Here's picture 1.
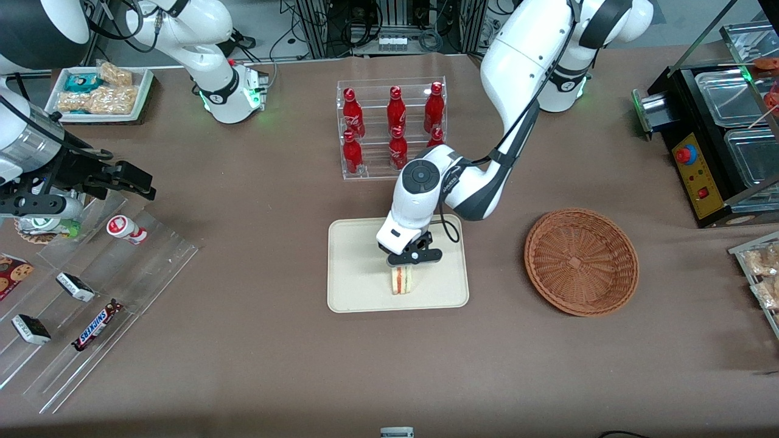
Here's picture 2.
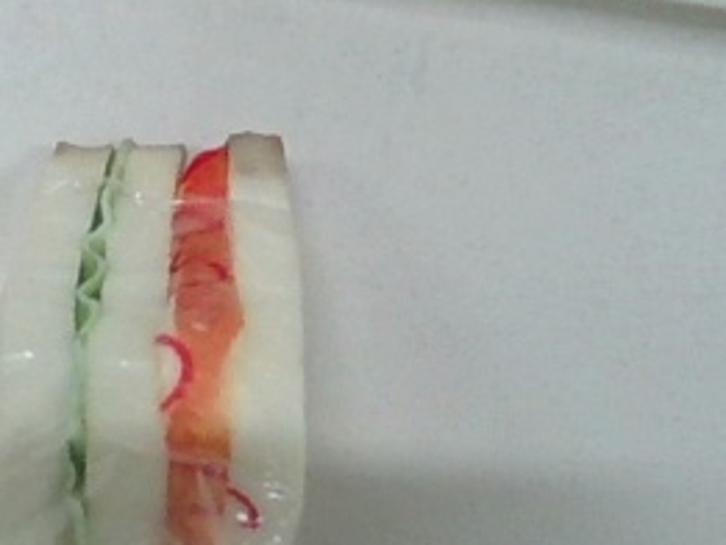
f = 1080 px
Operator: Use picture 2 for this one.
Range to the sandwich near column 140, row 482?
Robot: 14 cm
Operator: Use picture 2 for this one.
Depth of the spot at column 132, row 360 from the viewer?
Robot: 15 cm
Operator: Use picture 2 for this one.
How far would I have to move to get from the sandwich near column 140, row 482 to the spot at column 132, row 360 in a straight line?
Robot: 2 cm
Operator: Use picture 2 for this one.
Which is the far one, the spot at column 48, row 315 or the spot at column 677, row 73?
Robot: the spot at column 677, row 73
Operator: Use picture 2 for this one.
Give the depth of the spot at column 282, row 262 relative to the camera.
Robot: 17 cm
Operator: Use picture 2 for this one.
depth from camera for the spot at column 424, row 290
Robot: 23 cm
